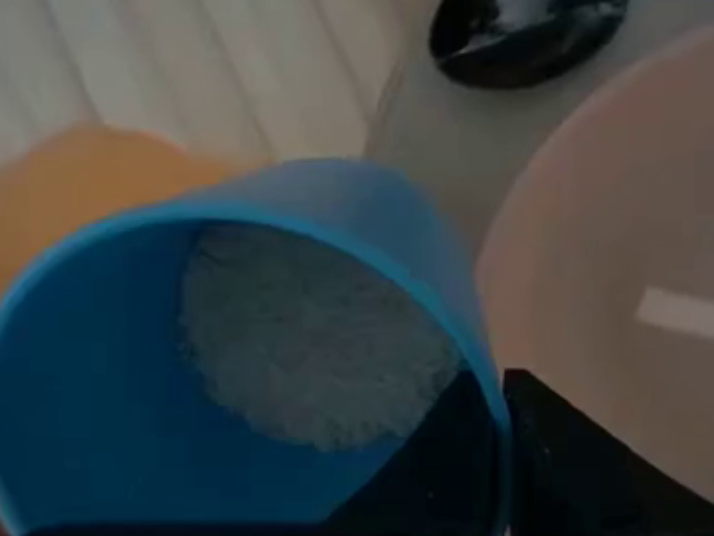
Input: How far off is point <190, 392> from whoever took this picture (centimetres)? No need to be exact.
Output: About 14cm.
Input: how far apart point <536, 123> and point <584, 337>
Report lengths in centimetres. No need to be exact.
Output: About 7cm.
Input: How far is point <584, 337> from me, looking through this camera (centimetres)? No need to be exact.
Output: About 18cm.
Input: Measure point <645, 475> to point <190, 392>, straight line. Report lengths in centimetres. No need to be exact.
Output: About 10cm.
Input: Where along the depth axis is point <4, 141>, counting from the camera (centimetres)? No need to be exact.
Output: About 25cm.
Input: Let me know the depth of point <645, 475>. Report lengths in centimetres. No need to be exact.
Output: About 6cm.
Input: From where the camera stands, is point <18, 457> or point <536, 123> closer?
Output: Point <18, 457>.
